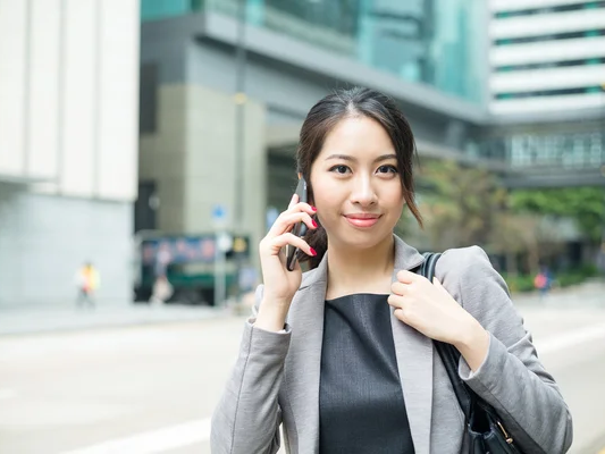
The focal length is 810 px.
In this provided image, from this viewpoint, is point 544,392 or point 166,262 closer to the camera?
point 544,392

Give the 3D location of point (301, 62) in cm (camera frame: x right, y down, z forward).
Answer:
(-6, -832, 4088)

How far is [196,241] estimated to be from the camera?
26465mm

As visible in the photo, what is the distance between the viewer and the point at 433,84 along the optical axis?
5412 cm

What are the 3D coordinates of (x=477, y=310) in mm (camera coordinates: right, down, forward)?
(408, 195, 1876)

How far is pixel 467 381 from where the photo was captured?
1.76 meters

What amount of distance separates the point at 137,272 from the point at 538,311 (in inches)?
552

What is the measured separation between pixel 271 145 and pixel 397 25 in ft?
51.8

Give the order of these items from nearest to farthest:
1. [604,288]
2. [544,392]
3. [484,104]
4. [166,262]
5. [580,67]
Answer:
[544,392]
[166,262]
[580,67]
[604,288]
[484,104]

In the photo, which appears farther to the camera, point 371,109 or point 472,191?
point 472,191

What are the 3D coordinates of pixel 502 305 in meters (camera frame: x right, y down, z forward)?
(0.47, 0.18, 1.88)

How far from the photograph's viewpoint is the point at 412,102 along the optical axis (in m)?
51.1

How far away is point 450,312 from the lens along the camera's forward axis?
1788mm

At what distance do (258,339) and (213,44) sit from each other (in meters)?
37.3

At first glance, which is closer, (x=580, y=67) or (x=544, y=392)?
(x=544, y=392)

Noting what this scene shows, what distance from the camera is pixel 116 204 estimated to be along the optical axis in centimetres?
2902

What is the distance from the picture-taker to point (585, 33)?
29.0 metres

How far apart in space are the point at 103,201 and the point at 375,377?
27600 millimetres

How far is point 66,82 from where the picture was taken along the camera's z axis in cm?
2680

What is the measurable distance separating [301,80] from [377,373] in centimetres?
4116

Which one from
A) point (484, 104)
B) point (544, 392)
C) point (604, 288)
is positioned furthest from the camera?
point (484, 104)

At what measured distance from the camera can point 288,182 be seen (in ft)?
140

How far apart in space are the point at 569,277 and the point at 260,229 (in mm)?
21576
